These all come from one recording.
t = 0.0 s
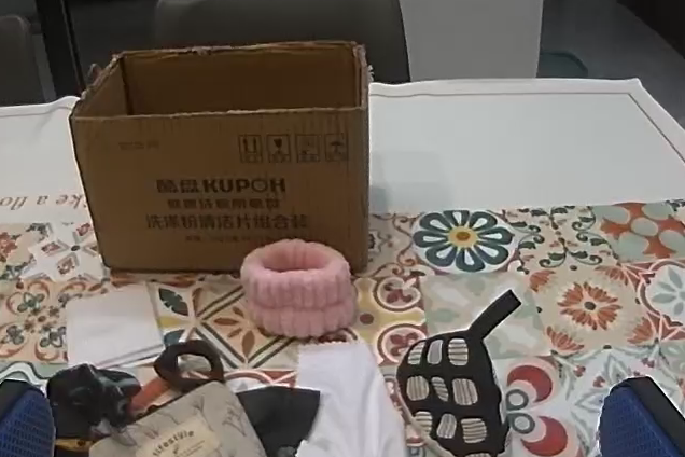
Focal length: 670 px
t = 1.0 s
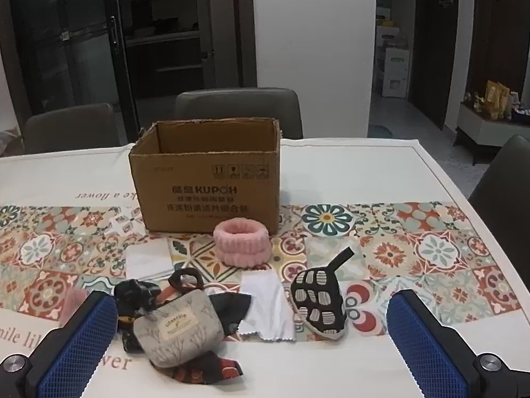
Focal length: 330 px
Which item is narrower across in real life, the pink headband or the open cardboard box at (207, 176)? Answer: pink headband
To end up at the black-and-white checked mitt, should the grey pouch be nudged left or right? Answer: right
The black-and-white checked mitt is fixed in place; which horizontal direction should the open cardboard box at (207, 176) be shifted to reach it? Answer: right
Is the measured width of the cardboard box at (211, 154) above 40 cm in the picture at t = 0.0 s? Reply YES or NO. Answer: NO.
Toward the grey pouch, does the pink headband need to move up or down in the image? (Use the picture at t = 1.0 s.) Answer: down
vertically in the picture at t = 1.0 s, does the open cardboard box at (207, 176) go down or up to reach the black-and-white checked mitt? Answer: down
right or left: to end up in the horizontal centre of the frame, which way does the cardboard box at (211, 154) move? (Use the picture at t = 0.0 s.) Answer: right
